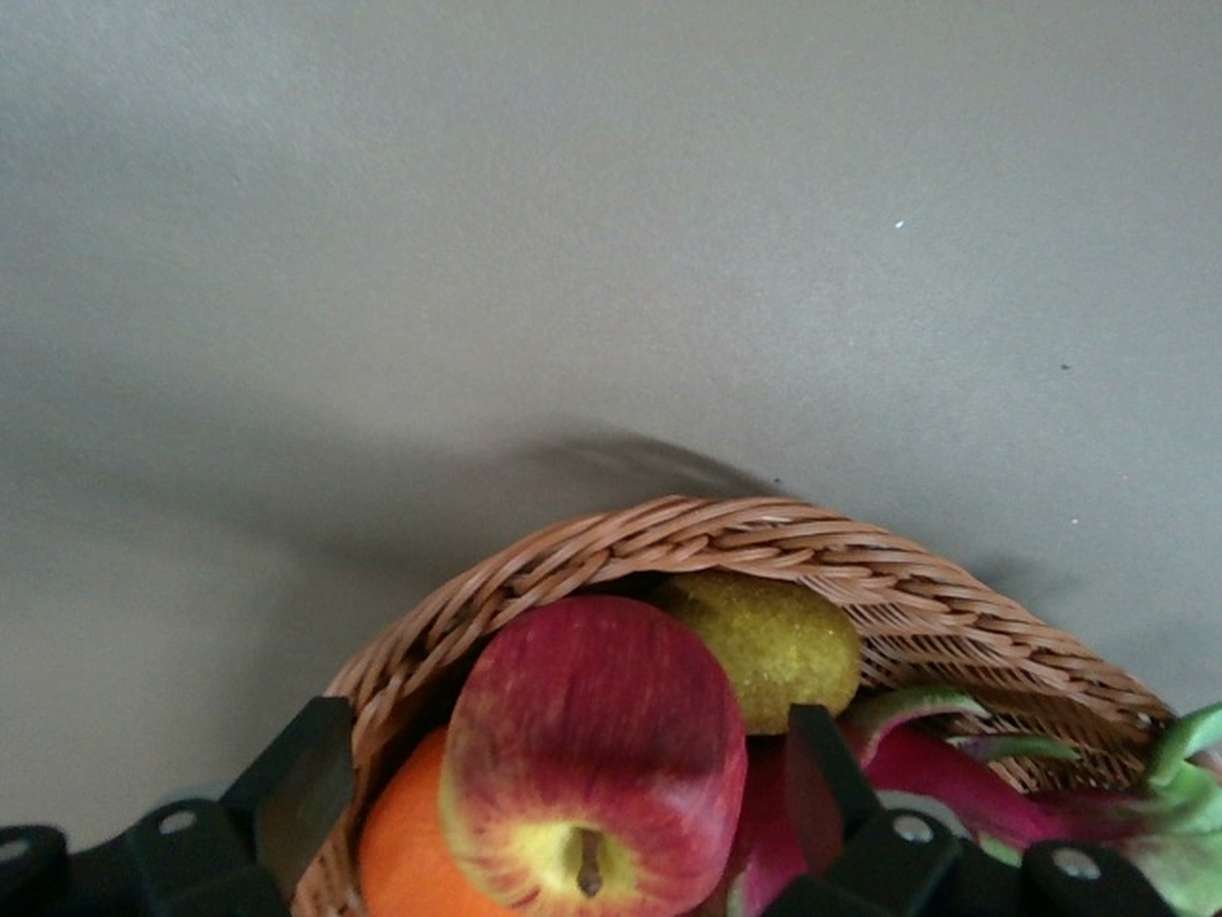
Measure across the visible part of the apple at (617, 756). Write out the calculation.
Actual span: about 6.5 cm
Edges: (445, 756), (745, 756)
Span in the image = 745 - 445 = 300 px
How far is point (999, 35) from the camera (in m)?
0.23
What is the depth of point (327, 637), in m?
0.25
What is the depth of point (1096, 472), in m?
0.28
